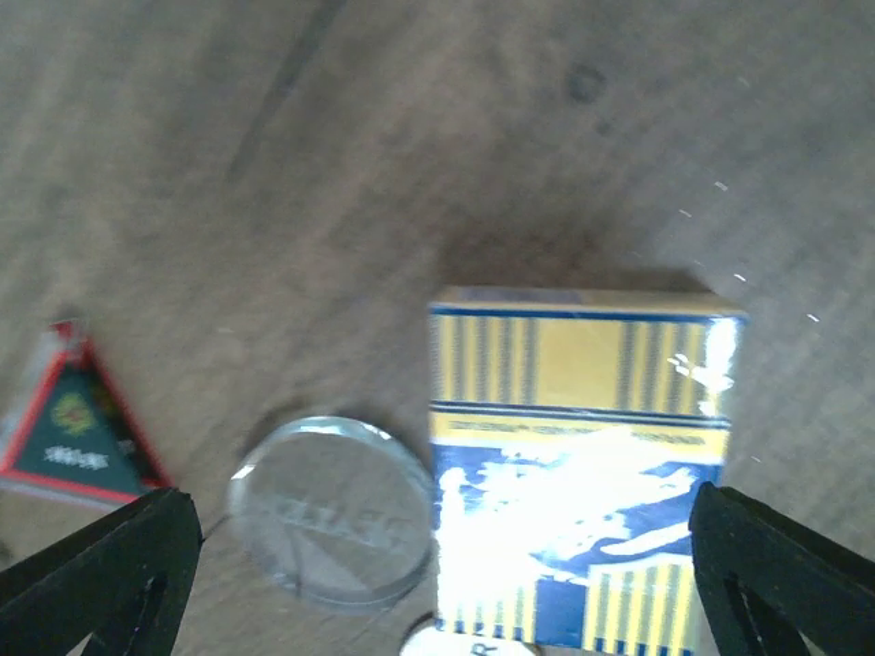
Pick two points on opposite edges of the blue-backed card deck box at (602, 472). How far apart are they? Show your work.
Actual size ≈ 6.3 cm
Opposite edges: (436, 467), (718, 476)
Size in the image = √((718 − 436)² + (476 − 467)²) = 282 px
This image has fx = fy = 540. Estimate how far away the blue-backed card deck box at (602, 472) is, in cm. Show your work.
Distance from the camera = focal length × actual size / size in the image = 540 × 6.3 / 282 = 12.1 cm
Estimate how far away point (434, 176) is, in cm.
12.9
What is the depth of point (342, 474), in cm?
15.1
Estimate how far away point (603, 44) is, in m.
0.115
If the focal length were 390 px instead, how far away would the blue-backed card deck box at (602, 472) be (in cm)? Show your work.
Distance from the camera = focal length × actual size / size in the image = 390 × 6.3 / 282 = 8.7 cm
